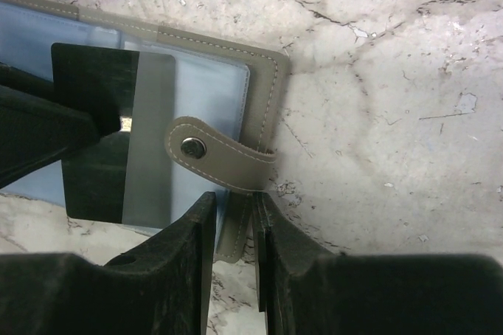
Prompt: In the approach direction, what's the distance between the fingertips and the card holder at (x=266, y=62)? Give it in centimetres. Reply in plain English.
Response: Moving straight along its axis, the tool tip reaches the level of the card holder at (x=266, y=62) after 3.5 centimetres.

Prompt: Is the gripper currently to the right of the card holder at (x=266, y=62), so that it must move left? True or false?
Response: False.

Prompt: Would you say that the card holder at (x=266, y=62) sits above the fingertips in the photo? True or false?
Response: True.

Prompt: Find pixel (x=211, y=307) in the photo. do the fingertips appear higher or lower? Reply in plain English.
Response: The fingertips are higher in the photo.

